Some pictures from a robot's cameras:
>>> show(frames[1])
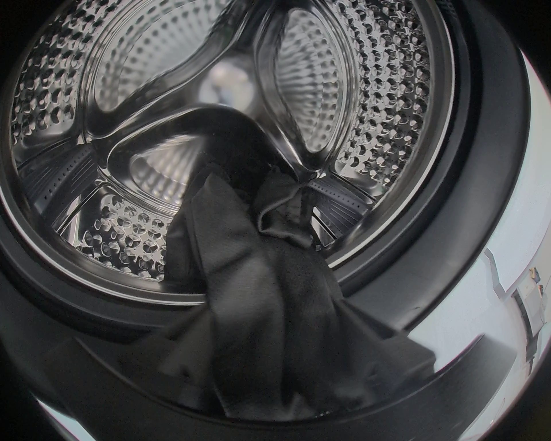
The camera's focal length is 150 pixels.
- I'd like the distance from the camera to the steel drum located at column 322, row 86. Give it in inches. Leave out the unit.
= 8.7
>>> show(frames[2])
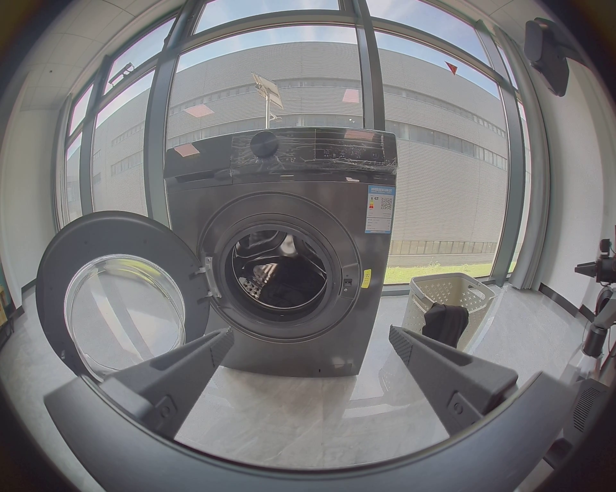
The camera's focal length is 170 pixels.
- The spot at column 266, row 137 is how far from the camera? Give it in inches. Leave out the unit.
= 12.3
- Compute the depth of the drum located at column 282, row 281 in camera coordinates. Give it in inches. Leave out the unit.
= 24.3
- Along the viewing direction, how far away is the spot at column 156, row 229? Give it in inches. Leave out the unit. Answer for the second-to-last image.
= 8.1
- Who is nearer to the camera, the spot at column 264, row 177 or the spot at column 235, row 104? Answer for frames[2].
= spot at column 264, row 177
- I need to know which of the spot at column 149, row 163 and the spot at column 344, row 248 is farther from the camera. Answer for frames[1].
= spot at column 149, row 163
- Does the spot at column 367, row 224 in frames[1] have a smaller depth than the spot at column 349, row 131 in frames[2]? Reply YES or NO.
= YES.
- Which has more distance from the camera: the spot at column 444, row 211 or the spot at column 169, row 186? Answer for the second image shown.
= spot at column 444, row 211
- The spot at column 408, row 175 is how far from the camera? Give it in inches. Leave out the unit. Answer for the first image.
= 4.3
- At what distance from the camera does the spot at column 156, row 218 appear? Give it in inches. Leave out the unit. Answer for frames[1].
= 8.7
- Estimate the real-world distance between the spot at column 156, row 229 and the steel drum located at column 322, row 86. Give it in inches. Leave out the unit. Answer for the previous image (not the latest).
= 15.6
